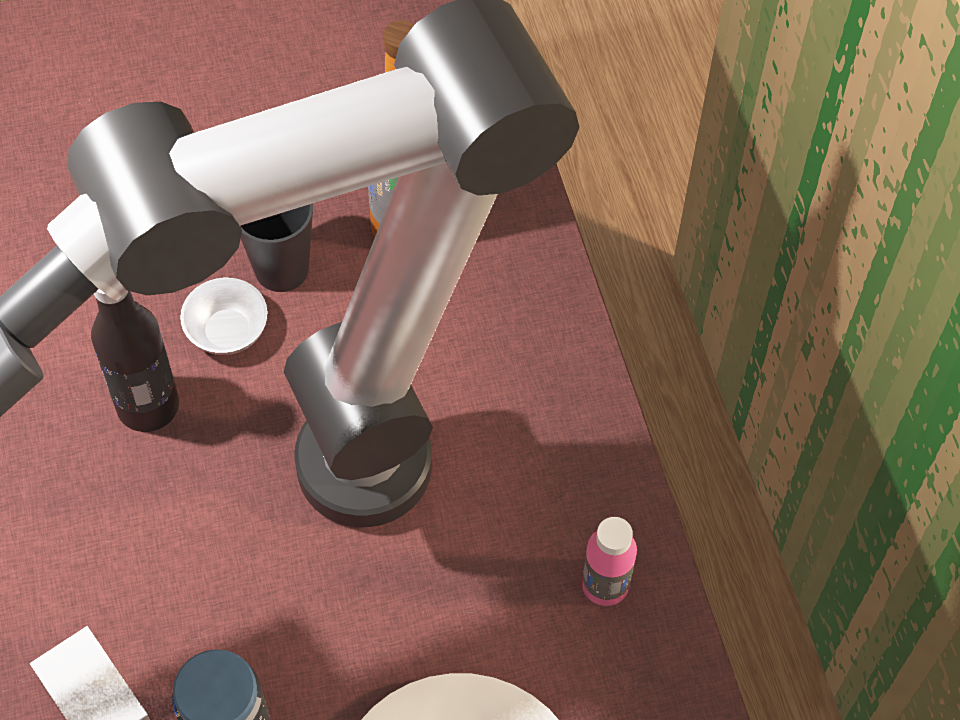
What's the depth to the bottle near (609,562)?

around 5.3 feet

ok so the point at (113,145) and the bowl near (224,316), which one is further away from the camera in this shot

the bowl near (224,316)

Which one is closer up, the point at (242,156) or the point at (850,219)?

the point at (242,156)

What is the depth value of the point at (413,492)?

around 5.6 feet

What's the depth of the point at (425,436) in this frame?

around 5.4 feet

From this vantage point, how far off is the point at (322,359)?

around 5.3 feet

